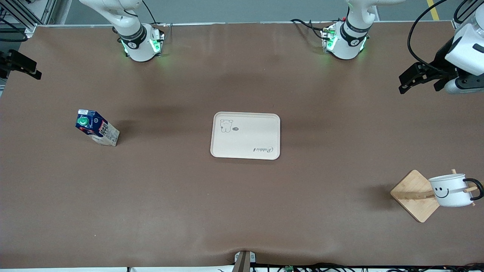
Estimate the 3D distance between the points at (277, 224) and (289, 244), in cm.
8.5
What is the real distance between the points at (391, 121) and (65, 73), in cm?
161.4
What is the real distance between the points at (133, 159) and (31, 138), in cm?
49.9
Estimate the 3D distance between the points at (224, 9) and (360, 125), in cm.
191.1
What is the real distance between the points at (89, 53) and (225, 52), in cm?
71.6
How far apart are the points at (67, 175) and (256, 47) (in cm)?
106.3
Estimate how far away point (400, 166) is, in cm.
107.3
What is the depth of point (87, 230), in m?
1.00
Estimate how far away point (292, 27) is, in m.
1.34
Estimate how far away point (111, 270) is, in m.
0.95
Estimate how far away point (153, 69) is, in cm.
127.1
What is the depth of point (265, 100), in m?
1.19
